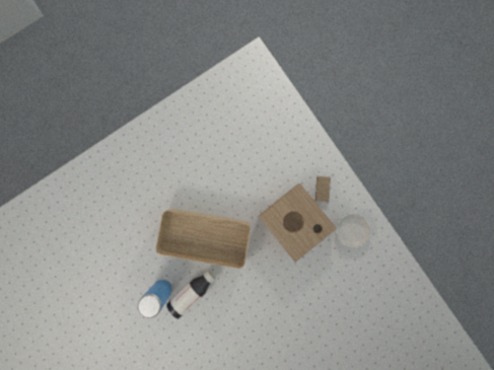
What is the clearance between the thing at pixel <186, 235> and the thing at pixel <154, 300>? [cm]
7.2
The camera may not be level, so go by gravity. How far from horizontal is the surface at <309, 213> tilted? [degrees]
0
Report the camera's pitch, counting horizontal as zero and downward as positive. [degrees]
89
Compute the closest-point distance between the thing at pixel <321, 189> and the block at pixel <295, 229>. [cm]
0.8
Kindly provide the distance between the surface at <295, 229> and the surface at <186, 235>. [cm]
28.5
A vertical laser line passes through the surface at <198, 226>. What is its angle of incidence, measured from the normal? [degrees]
0
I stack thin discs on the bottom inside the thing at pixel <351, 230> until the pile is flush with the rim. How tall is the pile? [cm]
1.2
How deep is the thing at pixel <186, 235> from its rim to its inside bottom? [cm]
6.2
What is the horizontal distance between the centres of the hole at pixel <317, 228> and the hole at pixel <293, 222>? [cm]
6.3
